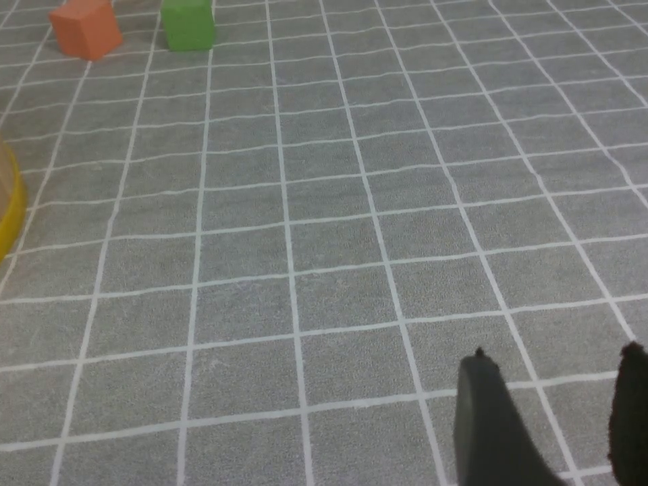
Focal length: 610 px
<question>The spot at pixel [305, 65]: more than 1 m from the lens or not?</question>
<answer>Nope.</answer>
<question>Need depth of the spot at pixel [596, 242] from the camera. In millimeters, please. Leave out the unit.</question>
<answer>315</answer>
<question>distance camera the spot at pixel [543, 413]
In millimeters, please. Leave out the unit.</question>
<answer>244</answer>
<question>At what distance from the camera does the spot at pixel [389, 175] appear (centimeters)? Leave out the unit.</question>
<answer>36.5</answer>
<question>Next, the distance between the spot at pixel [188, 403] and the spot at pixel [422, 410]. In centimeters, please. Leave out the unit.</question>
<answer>9.7</answer>
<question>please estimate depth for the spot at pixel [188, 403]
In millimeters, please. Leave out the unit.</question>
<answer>254</answer>
